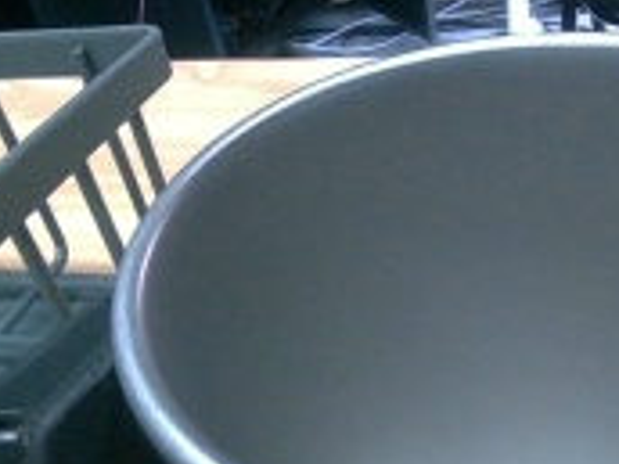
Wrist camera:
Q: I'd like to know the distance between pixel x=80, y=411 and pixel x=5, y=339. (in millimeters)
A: 157
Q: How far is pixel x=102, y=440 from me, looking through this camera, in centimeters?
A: 7.2
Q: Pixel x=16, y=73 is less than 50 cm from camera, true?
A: yes
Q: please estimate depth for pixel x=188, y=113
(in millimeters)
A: 383
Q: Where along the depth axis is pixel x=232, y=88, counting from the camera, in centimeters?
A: 40.0
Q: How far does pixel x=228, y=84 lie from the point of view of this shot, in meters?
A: 0.404
